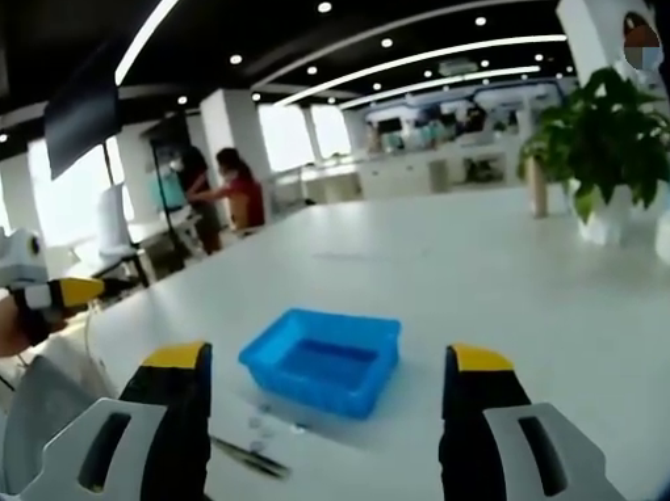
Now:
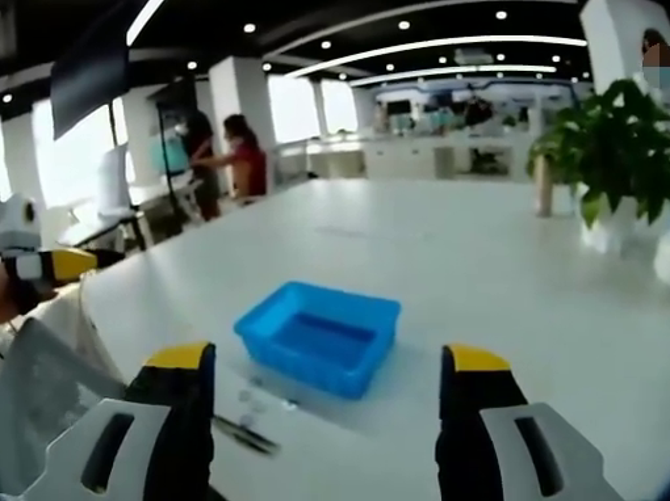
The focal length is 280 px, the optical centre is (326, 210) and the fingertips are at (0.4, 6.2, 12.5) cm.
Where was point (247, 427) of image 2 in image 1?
[258, 453]
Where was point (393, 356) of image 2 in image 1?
[397, 375]
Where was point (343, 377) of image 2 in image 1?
[348, 397]
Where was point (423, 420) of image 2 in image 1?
[429, 433]
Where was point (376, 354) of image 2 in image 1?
[379, 374]
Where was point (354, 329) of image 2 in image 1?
[356, 351]
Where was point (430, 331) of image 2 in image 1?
[431, 344]
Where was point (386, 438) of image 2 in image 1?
[392, 454]
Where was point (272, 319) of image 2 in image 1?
[276, 347]
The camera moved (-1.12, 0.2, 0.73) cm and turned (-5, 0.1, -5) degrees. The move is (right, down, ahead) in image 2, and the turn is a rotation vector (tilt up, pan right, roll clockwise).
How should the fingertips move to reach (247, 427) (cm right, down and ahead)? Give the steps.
Same point in image 1: (258, 453)
Lens distortion: too large to triangulate
Estimated depth ≈ 20.9 cm
Right of the camera ≈ -7.9 cm
Down from the camera ≈ 21.9 cm
From the fingertips = (right, down, depth) - fingertips = (-7.9, 21.9, 20.9) - (0.4, 6.2, 12.5) = (-8.3, 15.7, 8.4) cm
Between the fingers? no
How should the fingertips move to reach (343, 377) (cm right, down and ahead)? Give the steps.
Same point in image 1: (348, 397)
Lens distortion: too large to triangulate
Estimated depth ≈ 22.5 cm
Right of the camera ≈ 1.5 cm
Down from the camera ≈ 15.4 cm
From the fingertips = (right, down, depth) - fingertips = (1.5, 15.4, 22.5) - (0.4, 6.2, 12.5) = (1.1, 9.2, 10.0) cm
Between the fingers? no
